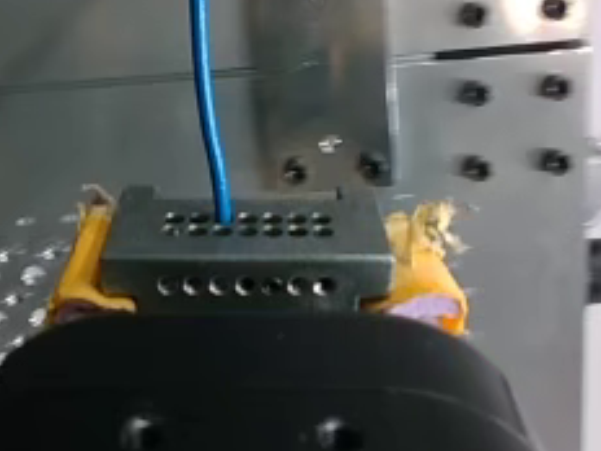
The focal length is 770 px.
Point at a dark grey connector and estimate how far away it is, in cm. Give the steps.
Position in the image: (242, 270)
Opposite edges: (105, 248), (392, 255)
Size in pixels = √((392 - 105)² + (255 - 248)²) = 287 px
True size ≈ 4.3 cm
Depth = focal length · true size / size in pixels = 770 · 4.3 / 287 = 11.5 cm
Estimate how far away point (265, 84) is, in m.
0.307
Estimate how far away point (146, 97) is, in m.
0.314
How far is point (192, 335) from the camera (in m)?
0.085
